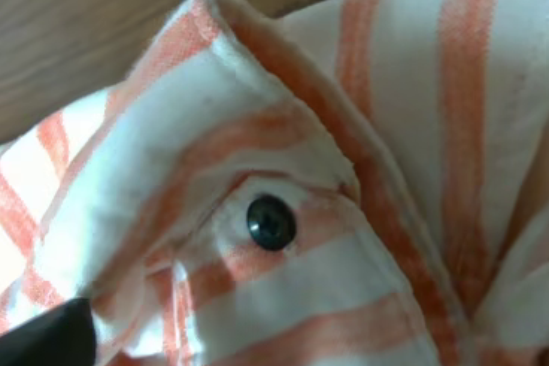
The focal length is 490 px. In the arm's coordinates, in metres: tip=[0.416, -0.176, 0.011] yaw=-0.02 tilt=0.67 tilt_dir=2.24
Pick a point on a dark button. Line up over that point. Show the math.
Dark button: at (269, 223)
Spot straight below the gripper: (325, 343)
Gap right in the picture ≈ -0.008 m
Gap up in the picture ≈ 0.023 m
Picture right, in the arm's axes = (cos(yaw), sin(yaw)) = (cos(-0.02), sin(-0.02)) = (1.000, -0.020)
Picture up, in the arm's axes = (-sin(yaw), cos(yaw)) = (0.020, 1.000)
Move = gap right × picture right + gap up × picture up = -0.008 × (1.000, -0.020) + 0.023 × (0.020, 1.000) = (-0.008, 0.023) m
New position = tip + move = (0.416, -0.176) + (-0.008, 0.023) = (0.408, -0.153) m
Distance to move = √((-0.008)² + 0.023²) = 0.024 m
Lined up before moving (within 0.02 m)? 0.024 ≥ 0.02, so no
